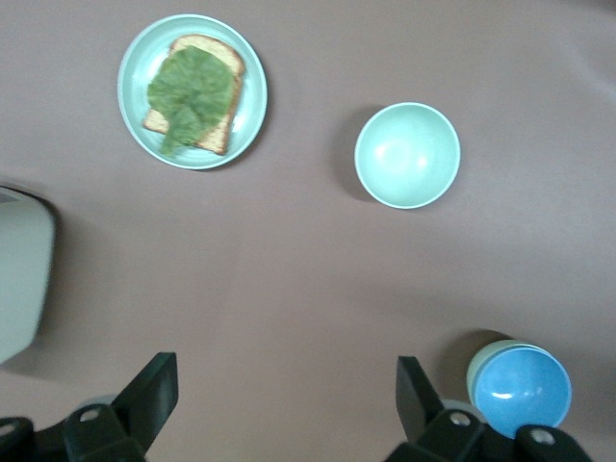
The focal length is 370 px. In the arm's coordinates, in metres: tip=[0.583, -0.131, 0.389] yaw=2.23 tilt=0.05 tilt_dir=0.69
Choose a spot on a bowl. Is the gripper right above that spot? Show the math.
Bowl: at (407, 148)
Going straight down, the gripper lands at: (304, 241)
Offset right in the picture ≈ 0.149 m
Offset up in the picture ≈ 0.131 m
Picture right, in the arm's axes = (cos(yaw), sin(yaw)) = (cos(2.23), sin(2.23)) = (-0.612, 0.790)
Picture up, in the arm's axes = (-sin(yaw), cos(yaw)) = (-0.790, -0.612)
Move = offset right * picture right + offset up * picture up = 0.149 * (-0.612, 0.790) + 0.131 * (-0.790, -0.612) = (-0.195, 0.038) m
Target = tip + move = (0.583, -0.131) + (-0.195, 0.038) = (0.388, -0.093) m
Distance to move = sqrt((-0.195)^2 + 0.038^2) = 0.199 m
Lined up (within 0.02 m)? 0.199 >= 0.02, so no
